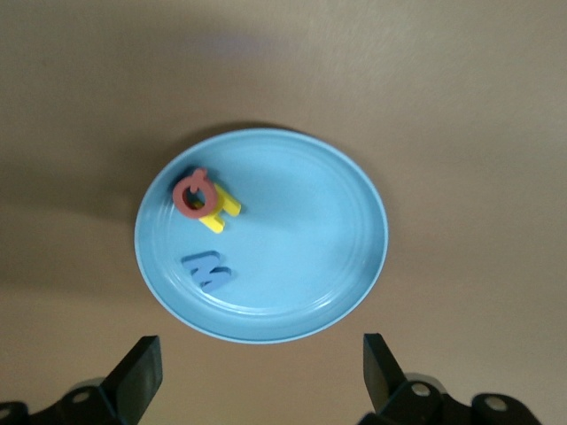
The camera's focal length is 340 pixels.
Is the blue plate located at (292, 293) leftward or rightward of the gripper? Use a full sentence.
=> In the photo, the blue plate located at (292, 293) is found to the right of the gripper.
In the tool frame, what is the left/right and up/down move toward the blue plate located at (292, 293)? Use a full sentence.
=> The in-plane displacement from the gripper axis to the blue plate located at (292, 293) amounts to 1.9 cm right and 3.1 cm down.
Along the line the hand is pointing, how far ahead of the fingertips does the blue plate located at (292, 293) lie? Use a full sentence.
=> To be level with the blue plate located at (292, 293), the gripper must still advance 14.8 cm.
